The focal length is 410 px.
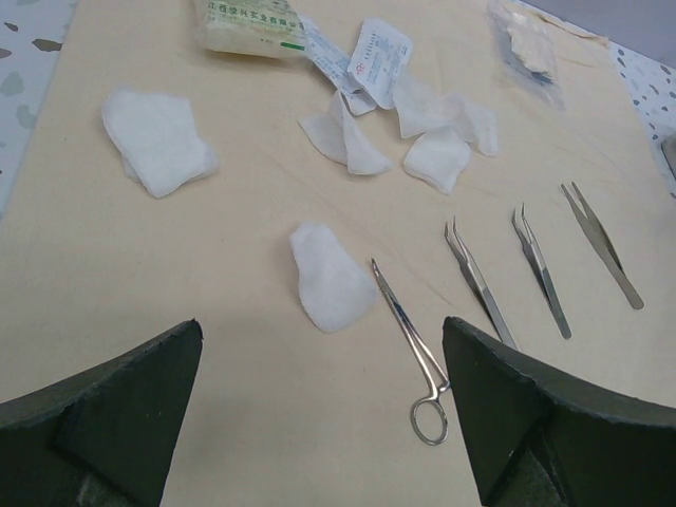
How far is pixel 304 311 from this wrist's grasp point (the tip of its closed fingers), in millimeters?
112

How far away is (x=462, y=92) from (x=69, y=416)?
419 millimetres

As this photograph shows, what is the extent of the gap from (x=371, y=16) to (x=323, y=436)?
0.384 m

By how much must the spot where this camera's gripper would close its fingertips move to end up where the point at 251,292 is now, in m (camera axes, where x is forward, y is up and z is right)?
(0.103, 0.003, -0.049)

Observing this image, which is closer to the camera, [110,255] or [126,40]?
[110,255]

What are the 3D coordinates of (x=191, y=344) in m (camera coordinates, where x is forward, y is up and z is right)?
(0.138, -0.030, -0.051)

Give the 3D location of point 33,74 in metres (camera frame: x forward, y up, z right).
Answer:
(0.260, 0.117, -0.199)

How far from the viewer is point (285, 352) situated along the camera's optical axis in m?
0.244

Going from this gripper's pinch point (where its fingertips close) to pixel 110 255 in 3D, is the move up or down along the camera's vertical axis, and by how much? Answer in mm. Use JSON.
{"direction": "up", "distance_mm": 25}

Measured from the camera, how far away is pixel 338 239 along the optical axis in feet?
0.948

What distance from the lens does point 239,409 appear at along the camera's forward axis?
223 millimetres

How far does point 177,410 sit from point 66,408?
2.06 inches

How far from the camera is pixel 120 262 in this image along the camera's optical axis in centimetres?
23.1

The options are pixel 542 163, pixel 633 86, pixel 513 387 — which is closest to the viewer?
pixel 513 387

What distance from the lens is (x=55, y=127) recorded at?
24.8 centimetres

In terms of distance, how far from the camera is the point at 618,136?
1.595ft

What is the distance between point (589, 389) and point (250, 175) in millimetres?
246

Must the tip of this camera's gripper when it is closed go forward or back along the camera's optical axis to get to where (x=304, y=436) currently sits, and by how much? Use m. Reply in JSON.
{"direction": "forward", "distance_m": 0.081}

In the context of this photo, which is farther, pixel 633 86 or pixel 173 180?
pixel 633 86

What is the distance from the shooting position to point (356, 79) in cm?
34.0

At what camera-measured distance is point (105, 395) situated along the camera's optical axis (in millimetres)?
86

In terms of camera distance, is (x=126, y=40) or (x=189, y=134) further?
(x=126, y=40)

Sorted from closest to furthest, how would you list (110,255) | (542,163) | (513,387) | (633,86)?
(513,387) < (110,255) < (542,163) < (633,86)

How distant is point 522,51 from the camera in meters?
0.470

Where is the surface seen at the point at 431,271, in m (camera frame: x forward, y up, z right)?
(0.307, -0.011, 0.064)

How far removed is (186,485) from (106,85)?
0.252m

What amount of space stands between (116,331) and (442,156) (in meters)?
0.275
